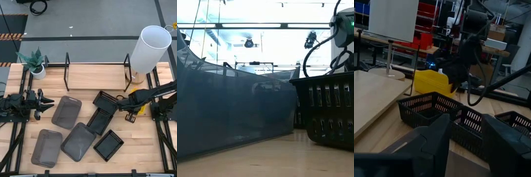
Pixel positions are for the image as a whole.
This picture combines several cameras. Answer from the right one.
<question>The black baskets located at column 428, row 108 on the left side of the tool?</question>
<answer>yes</answer>
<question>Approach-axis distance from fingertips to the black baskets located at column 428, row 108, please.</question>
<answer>approximately 386 mm</answer>
